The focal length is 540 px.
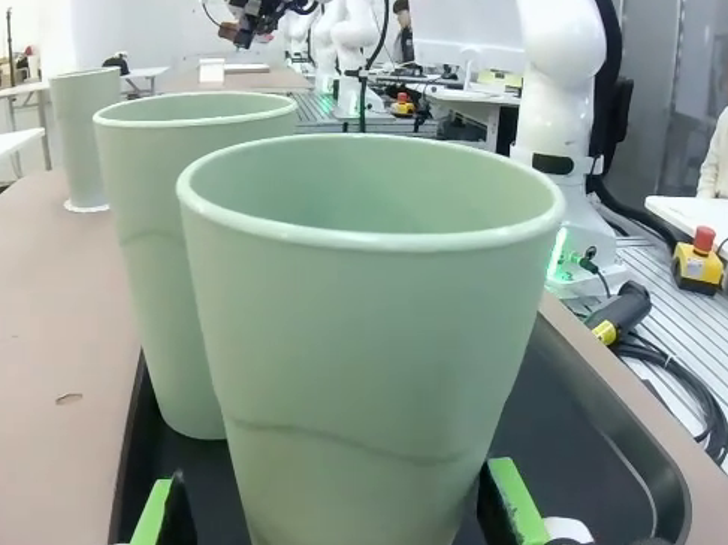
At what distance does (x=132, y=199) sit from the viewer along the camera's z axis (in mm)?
191

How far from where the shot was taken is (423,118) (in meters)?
2.26

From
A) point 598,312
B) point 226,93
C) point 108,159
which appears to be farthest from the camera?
point 598,312

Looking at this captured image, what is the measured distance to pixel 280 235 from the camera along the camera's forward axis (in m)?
0.09

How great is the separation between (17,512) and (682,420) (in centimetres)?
59.7

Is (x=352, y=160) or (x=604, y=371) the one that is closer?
(x=352, y=160)

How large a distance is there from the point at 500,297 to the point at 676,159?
12.155 feet

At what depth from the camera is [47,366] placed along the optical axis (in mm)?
297

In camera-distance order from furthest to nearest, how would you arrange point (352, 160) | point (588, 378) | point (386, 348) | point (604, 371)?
point (604, 371) → point (588, 378) → point (352, 160) → point (386, 348)

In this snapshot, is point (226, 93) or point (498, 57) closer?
point (226, 93)

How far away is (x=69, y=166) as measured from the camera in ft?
1.78

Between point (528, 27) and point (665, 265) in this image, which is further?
point (665, 265)

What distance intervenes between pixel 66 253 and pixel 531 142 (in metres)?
0.60

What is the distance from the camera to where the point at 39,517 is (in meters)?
0.20

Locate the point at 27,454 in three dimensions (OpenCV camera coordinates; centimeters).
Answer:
(-17.2, 9.2, 22.9)

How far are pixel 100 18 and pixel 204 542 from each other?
4.33 meters

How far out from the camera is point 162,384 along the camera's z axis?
244 millimetres

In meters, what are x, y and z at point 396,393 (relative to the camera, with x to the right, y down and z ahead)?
(0.006, 0.022, 0.099)

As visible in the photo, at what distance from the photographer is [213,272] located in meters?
0.10

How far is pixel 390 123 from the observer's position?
2.21 metres

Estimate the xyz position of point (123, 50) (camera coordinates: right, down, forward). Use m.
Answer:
(-2.077, -1.975, 4.146)

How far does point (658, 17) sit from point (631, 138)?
0.91m

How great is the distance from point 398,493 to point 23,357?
0.30 metres
